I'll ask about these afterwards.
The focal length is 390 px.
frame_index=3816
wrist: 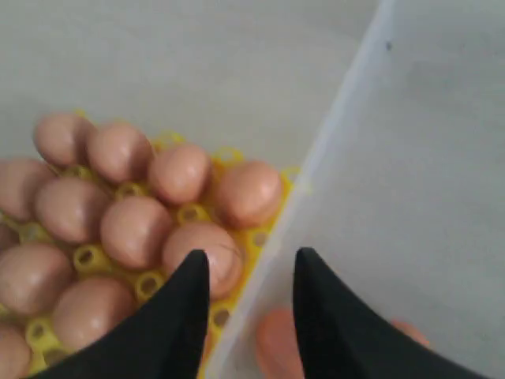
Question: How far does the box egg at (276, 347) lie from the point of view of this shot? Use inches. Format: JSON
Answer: {"result_in": 8.0}

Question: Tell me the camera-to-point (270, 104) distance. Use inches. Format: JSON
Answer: {"result_in": 13.4}

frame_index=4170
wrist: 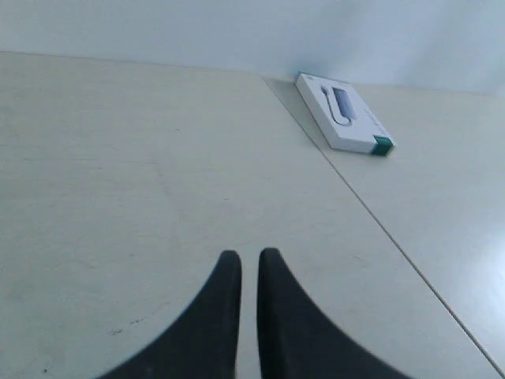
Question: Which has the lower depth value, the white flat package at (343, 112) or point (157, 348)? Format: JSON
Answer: {"result": "point (157, 348)"}

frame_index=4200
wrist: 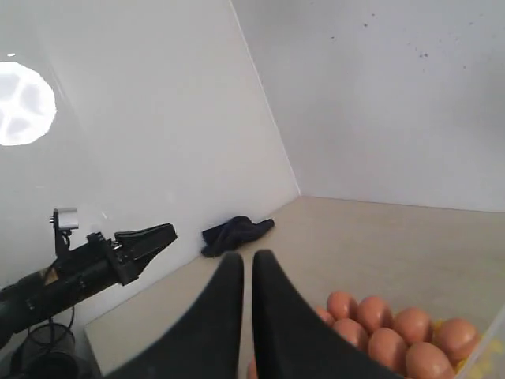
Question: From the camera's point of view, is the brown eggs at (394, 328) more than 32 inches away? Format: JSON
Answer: {"result": false}

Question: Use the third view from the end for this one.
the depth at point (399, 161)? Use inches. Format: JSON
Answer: {"result_in": 11.4}

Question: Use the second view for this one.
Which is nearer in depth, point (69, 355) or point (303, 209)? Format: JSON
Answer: {"result": "point (69, 355)"}

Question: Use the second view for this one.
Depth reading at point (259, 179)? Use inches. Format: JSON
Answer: {"result_in": 18.8}

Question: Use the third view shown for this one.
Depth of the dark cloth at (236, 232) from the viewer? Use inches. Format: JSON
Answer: {"result_in": 40.5}

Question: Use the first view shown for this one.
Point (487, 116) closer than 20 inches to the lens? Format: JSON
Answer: {"result": true}

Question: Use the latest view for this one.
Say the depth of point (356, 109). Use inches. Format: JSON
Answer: {"result_in": 35.4}

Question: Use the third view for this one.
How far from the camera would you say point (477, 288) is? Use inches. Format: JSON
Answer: {"result_in": 21.8}

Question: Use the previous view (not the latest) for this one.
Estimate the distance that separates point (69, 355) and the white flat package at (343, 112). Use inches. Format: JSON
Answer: {"result_in": 20.2}

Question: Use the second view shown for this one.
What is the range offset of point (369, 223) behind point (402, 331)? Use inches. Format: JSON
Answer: {"result_in": 4.3}

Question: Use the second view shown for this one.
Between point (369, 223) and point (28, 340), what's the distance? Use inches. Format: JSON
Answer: {"result_in": 14.6}

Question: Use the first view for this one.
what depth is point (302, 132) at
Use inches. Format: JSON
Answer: {"result_in": 12.5}

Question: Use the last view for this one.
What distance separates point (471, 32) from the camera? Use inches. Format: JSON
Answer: {"result_in": 24.9}

